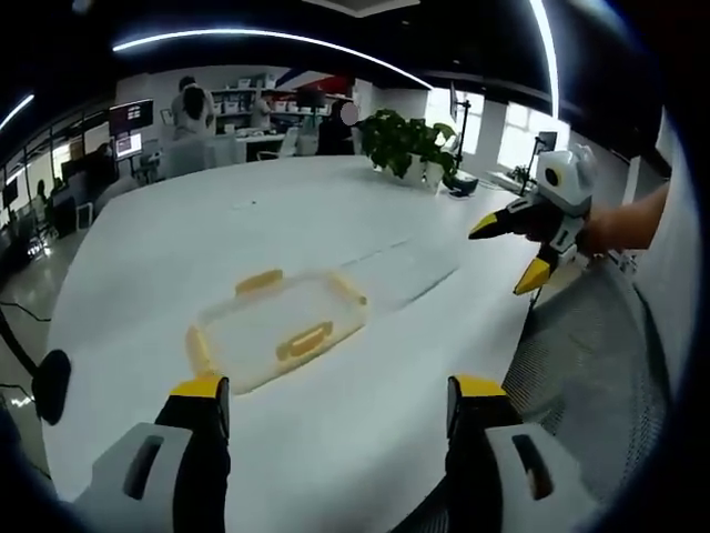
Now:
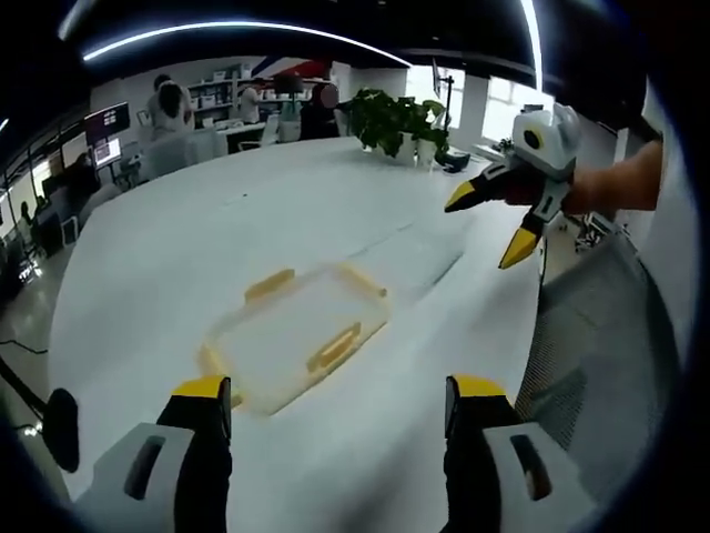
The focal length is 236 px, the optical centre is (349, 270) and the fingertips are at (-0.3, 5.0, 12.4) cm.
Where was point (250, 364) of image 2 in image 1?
[231, 348]
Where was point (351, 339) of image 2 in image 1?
[322, 335]
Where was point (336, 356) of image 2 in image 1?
[308, 349]
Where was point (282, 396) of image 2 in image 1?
[253, 380]
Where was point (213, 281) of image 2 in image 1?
[211, 275]
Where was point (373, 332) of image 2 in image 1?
[347, 334]
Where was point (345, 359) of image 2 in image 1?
[317, 354]
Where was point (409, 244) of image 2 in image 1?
[402, 260]
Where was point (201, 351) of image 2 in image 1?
[189, 331]
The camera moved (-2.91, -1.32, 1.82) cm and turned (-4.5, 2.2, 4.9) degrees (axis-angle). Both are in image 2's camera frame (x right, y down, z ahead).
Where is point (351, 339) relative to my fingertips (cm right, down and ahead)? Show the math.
Match in image 1: (322, 335)
Lens distortion: small
Corrected for the turn = (322, 335) rotated by (4.5, -2.2, -4.9) degrees = (318, 318)
Parallax in x = 318 - 351 = -33 px
Pixels from centre = 318 - 349 = -31 px
Depth = (focal length * move right - pixels from centre * move ahead) / parallax = (236 * (-2.91) - (-31) * 1.82) / (-33) = (-686.76 - (-56.42)) / (-33) = -630.34 / (-33) = 19.1 cm
Right of the camera: about 0.1 cm
Down from the camera: about 5.8 cm
From the fingertips = (right, down, depth) - fingertips = (0.1, 5.8, 19.1) - (-0.3, 5.0, 12.4) = (0.4, 0.8, 6.7) cm
Would the fingertips close on that exact spot? no
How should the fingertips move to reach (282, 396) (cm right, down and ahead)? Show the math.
Match in image 1: (253, 380)
Lens distortion: large, but it mostly cancels out here
Corrected for the turn = (253, 380) rotated by (4.5, -2.2, -4.9) degrees = (255, 368)
Parallax in y = 368 - 396 = -28 px
Pixels from centre = 368 - 270 = 98 px
Depth = (focal length * move down - pixels from centre * move ahead) / parallax = (236 * (-1.32) - 98 * 1.82) / (-28) = (-311.52 - 178.36) / (-28) = -489.88 / (-28) = 17.5 cm
Right of the camera: about -5.7 cm
Down from the camera: about 10.9 cm
From the fingertips = (right, down, depth) - fingertips = (-5.7, 10.9, 17.5) - (-0.3, 5.0, 12.4) = (-5.4, 5.9, 5.1) cm
Would the fingertips close on that exact spot? no
